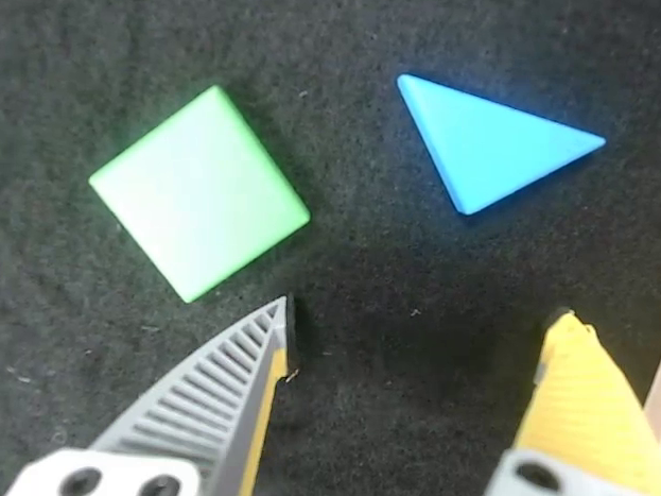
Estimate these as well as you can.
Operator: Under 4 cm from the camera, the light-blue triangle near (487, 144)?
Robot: no
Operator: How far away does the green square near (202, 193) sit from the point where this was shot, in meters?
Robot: Depth: 0.105 m.
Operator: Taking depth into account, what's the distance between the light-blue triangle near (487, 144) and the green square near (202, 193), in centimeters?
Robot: 6.3 cm or so.
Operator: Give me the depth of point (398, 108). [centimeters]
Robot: Somewhere near 11.2 cm.
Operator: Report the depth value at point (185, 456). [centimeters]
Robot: About 7.9 cm from the camera.
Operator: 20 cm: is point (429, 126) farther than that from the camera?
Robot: no
